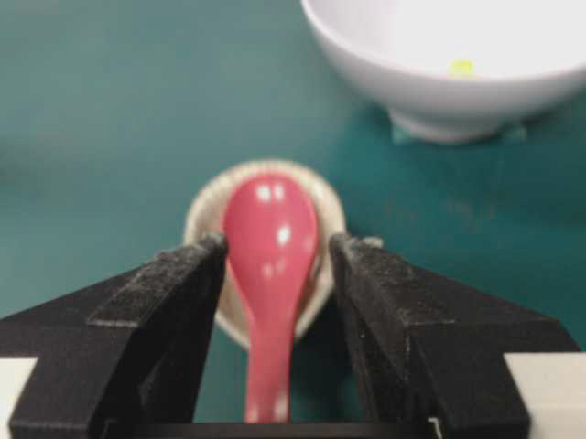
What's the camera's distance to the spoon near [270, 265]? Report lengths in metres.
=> 0.225 metres.
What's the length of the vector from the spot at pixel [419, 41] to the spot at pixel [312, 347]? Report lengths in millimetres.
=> 191 millimetres.
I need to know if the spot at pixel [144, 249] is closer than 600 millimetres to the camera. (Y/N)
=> Y.
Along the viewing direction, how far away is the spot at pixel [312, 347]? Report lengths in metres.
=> 0.228 metres.
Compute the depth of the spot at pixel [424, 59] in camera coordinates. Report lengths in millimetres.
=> 324 millimetres.
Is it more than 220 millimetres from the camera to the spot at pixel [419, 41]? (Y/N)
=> Y.
